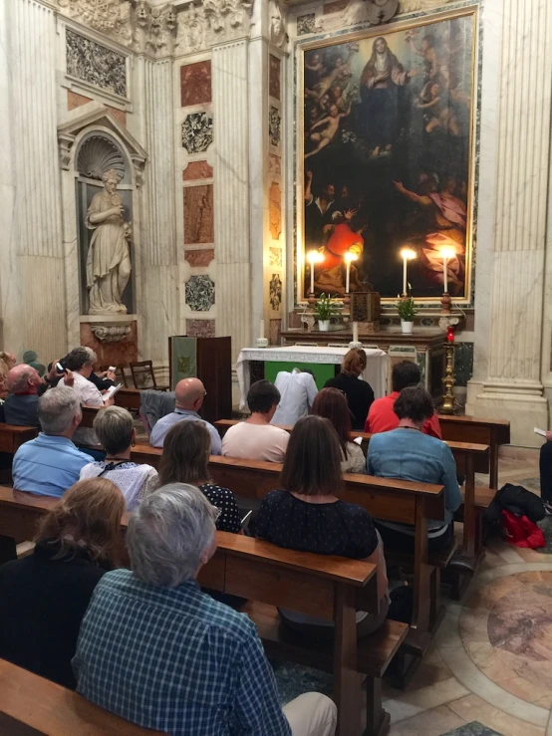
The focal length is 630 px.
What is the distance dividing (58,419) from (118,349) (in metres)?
7.62

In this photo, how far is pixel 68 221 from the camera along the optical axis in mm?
9656

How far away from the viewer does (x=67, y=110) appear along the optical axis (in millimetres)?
9531

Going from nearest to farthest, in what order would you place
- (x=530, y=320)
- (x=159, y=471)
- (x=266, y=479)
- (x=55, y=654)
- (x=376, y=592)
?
(x=55, y=654), (x=376, y=592), (x=159, y=471), (x=266, y=479), (x=530, y=320)

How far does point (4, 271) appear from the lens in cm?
855

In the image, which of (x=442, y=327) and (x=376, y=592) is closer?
(x=376, y=592)

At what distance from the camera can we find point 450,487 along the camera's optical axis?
11.8ft

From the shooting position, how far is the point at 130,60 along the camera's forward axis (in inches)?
423

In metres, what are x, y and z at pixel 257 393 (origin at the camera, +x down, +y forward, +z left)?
(0.17, 4.06, 0.12)

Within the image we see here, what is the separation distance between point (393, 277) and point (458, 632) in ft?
23.8

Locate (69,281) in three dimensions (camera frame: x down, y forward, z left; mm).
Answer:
(-1339, 9680, 3193)

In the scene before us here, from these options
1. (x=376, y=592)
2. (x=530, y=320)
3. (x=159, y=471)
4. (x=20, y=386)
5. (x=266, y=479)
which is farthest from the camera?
(x=530, y=320)

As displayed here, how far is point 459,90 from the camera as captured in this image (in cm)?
945

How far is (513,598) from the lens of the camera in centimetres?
405

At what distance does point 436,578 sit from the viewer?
12.1 ft

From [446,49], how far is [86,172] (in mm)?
5962

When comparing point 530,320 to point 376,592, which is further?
point 530,320

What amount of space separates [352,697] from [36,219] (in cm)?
824

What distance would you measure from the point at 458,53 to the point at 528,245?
3.21m

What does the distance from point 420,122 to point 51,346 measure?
6627 mm

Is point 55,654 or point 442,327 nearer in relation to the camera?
point 55,654

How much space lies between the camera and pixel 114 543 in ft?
6.84

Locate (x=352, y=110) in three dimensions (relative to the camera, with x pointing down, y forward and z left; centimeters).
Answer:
(-425, 1032, -126)
